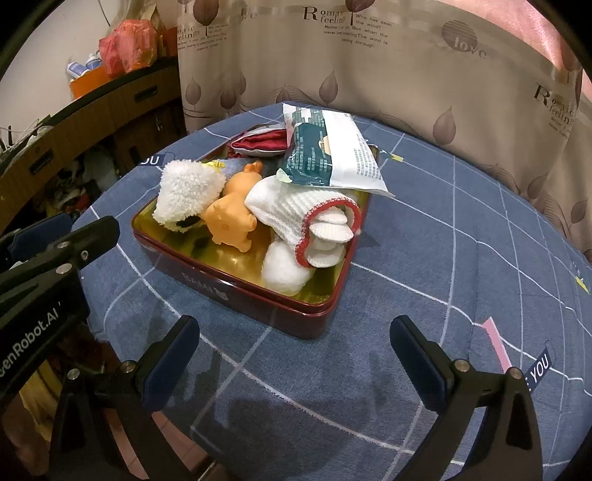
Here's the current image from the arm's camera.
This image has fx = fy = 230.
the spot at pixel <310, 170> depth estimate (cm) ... 15.7
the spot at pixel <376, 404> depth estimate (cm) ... 11.8
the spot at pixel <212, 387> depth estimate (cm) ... 12.5
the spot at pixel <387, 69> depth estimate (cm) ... 33.0
